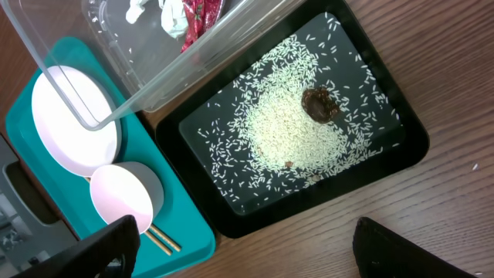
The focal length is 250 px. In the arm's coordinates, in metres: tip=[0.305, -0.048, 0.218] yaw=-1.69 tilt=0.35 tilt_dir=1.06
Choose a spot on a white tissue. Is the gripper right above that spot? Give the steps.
White tissue: at (174, 22)
Where the gripper would land: (305, 115)
Error right in the picture ≈ -0.152 m
Error up in the picture ≈ 0.104 m
Picture right, in the arm's axes = (cos(yaw), sin(yaw)) = (cos(-1.69), sin(-1.69)) = (-0.119, -0.993)
Picture up, in the arm's axes = (-sin(yaw), cos(yaw)) = (0.993, -0.119)
Move = error right × picture right + error up × picture up = -0.152 × (-0.119, -0.993) + 0.104 × (0.993, -0.119) = (0.121, 0.139) m
Goal = tip + move = (0.305, -0.048) + (0.121, 0.139) = (0.426, 0.091) m
Distance to move = √(0.121² + 0.139²) = 0.184 m
Lined up (within 0.02 m)? 0.184 ≥ 0.02, so no
